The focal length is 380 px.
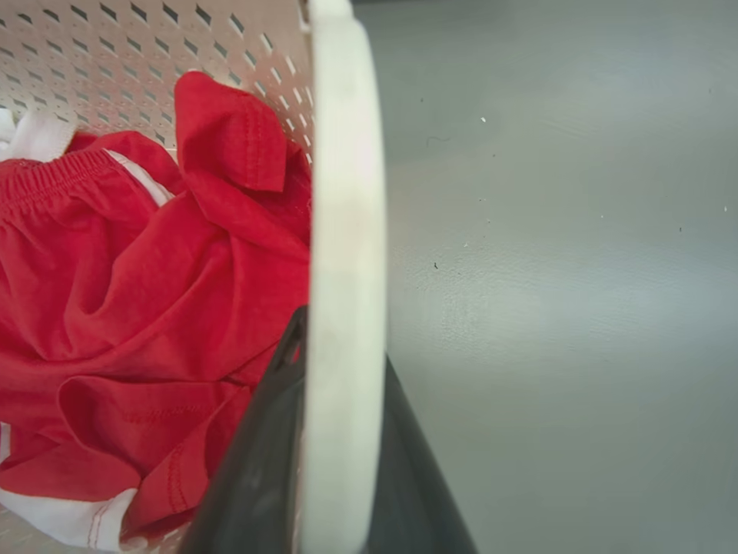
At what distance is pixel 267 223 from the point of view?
0.525 ft

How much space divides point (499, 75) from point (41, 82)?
0.716 ft

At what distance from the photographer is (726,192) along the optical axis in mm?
188

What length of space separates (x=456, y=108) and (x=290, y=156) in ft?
0.32

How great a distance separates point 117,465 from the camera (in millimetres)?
149

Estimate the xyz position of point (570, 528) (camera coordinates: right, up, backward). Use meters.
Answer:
(0.097, -0.121, -0.175)

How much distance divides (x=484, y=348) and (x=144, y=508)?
6.69 inches

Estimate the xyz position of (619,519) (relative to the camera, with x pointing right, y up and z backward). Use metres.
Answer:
(0.119, -0.115, -0.173)

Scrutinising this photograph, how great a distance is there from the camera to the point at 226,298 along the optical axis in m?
0.16

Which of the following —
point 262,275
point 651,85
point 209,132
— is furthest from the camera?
point 651,85

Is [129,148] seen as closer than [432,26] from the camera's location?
Yes

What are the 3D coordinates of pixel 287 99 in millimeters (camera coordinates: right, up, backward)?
(-31, 68, -149)

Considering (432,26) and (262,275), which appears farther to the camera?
(432,26)

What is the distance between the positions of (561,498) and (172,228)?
0.22m

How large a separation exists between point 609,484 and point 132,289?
0.23m

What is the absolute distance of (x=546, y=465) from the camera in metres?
0.18

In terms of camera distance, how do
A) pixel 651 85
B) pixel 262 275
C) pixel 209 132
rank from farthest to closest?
pixel 651 85
pixel 262 275
pixel 209 132

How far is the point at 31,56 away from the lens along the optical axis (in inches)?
5.82

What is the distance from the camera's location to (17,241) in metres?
0.15

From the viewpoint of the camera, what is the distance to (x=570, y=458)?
7.06 inches

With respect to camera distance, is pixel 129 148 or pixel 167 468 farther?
pixel 129 148

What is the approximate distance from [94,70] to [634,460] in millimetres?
296

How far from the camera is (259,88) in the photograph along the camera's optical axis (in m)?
0.15
